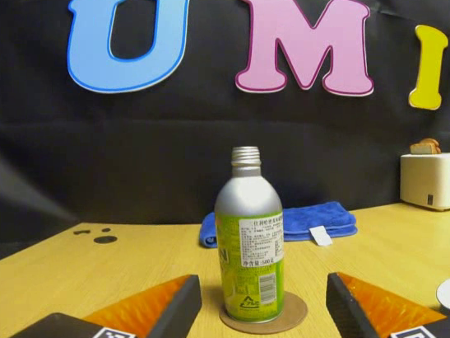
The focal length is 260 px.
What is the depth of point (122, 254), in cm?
42.6
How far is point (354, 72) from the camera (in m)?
0.61
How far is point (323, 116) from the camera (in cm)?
63.0
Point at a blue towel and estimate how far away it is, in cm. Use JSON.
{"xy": [327, 215], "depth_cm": 59.2}
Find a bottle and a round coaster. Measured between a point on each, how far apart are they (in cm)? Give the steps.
Bottle: pixel (248, 208), depth ≈ 22.0 cm
Round coaster: pixel (294, 307), depth ≈ 25.8 cm
Gap across the image ≈ 15.6 cm
Depth gap = 25.8 - 22.0 = 3.8 cm
Distance = sqrt(gap across the image^2 + depth gap^2) = sqrt(15.6^2 + 3.8^2) = 16.1 cm
